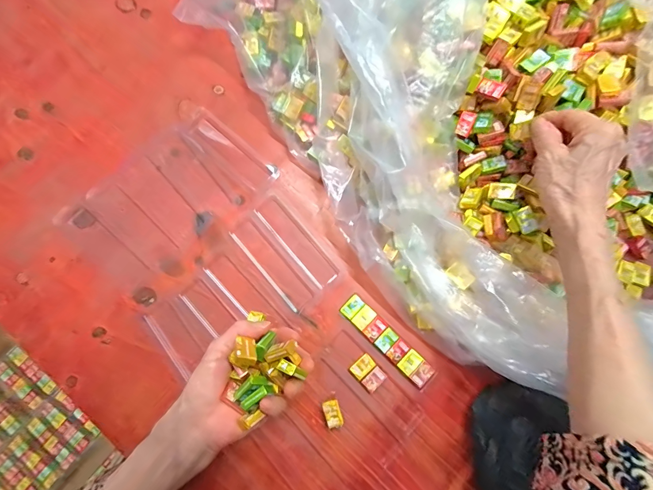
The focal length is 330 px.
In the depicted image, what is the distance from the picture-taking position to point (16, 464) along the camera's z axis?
0.588 m

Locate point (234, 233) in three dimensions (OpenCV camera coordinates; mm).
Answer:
(-110, -13, 378)

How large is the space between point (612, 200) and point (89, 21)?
27.55 inches

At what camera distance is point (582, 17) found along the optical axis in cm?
36.8

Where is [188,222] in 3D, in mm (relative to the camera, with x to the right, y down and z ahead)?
(-165, -27, 380)

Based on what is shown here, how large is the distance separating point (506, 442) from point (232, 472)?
27.1 cm

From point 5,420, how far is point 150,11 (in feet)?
2.615

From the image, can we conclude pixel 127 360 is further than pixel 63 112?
No

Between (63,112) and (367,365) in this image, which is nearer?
(367,365)

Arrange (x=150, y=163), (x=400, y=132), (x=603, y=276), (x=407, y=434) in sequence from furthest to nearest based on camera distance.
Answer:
(x=150, y=163), (x=407, y=434), (x=400, y=132), (x=603, y=276)

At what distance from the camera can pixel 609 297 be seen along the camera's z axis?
9.36 inches

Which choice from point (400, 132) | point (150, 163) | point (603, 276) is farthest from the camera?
point (150, 163)

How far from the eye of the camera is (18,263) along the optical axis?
355mm

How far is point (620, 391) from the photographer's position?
0.706 feet

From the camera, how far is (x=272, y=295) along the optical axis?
36.6cm

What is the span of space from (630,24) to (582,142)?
0.204m

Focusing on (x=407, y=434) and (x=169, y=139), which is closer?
(x=407, y=434)

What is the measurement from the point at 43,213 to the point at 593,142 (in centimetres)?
55.7

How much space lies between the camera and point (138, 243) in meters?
0.372

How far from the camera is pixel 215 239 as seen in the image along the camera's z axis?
37.6 centimetres

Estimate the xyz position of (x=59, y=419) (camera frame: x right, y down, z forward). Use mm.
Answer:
(-530, 346, 614)

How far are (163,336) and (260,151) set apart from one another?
247 millimetres

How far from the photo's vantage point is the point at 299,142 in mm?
398
